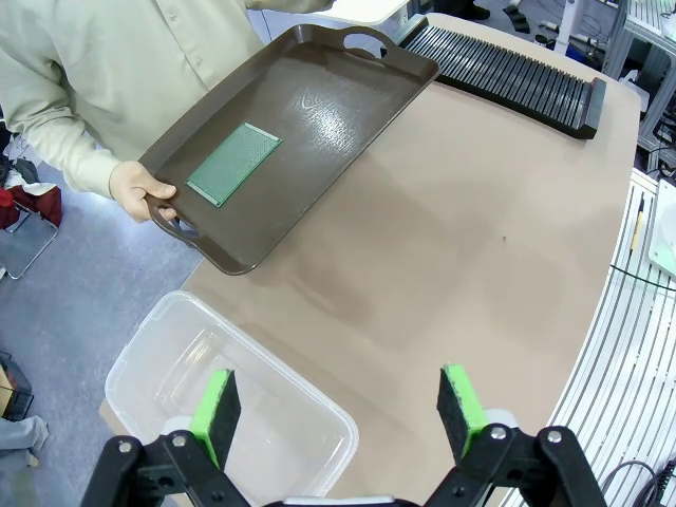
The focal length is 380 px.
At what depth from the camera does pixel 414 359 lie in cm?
50.8

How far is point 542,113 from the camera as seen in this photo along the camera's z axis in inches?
24.64

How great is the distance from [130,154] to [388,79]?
0.48 metres

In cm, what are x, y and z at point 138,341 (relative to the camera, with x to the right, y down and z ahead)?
(-27.5, 11.4, 47.1)

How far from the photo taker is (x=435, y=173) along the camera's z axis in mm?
629

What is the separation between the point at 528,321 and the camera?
19.76 inches

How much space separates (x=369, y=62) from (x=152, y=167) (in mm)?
383

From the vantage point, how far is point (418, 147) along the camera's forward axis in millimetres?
657

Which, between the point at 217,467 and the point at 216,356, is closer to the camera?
the point at 217,467

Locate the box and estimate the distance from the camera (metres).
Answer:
[280, 423], 0.499 metres

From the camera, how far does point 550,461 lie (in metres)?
0.08

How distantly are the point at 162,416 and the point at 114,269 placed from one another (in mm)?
1459

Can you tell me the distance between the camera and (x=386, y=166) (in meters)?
0.65

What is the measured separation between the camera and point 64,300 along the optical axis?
166.7cm

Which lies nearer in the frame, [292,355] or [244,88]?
[292,355]

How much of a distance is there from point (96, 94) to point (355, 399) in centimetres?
61.6

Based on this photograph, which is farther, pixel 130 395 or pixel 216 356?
pixel 216 356

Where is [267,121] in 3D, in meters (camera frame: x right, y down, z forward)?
(-0.105, -0.206, 0.543)
